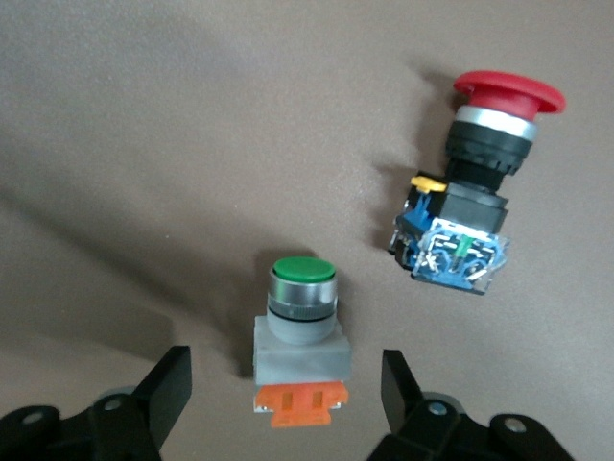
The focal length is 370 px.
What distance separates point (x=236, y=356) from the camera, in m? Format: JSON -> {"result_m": 0.164}
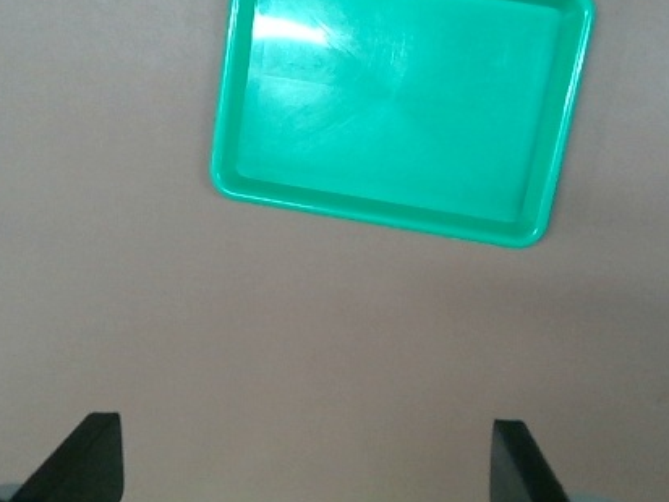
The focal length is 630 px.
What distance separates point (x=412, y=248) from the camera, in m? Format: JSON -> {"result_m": 0.652}
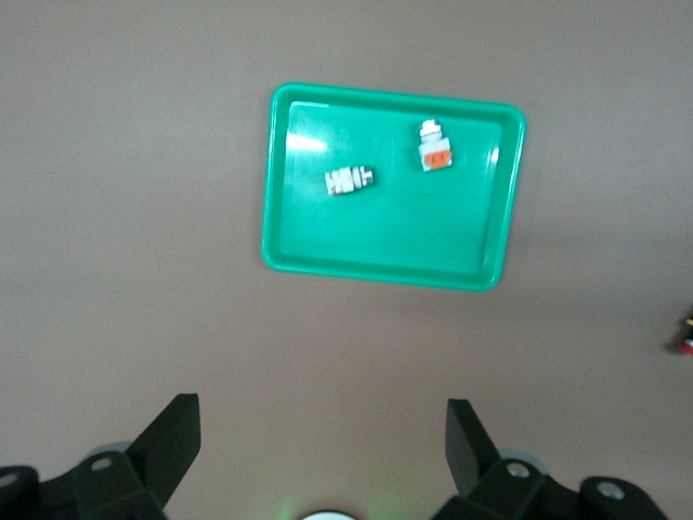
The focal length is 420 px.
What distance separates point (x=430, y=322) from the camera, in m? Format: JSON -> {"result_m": 0.630}
